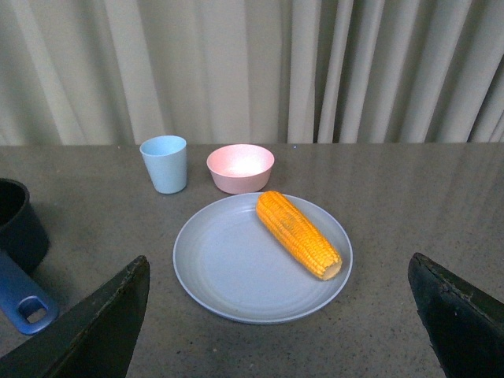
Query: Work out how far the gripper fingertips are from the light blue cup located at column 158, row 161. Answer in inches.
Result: Around 17.6 inches, I'd say.
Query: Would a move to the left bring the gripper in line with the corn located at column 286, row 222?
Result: no
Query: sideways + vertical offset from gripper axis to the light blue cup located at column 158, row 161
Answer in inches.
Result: To line the gripper up with the light blue cup located at column 158, row 161 in its own frame, it should move 6.4 inches to the left and 5.6 inches down.
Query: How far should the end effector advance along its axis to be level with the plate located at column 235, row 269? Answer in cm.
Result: Approx. 22.3 centimeters.
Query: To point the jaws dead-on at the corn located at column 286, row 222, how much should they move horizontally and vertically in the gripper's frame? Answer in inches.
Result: The alignment correction needed for the corn located at column 286, row 222 in the tool frame is 1.4 inches to the right and 6.7 inches down.
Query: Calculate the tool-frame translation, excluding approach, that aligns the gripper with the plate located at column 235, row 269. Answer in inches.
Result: To line the gripper up with the plate located at column 235, row 269 in its own frame, it should move 1.2 inches to the left and 8.6 inches down.
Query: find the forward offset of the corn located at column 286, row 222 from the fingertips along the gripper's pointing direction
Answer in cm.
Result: Approximately 26.2 centimeters.
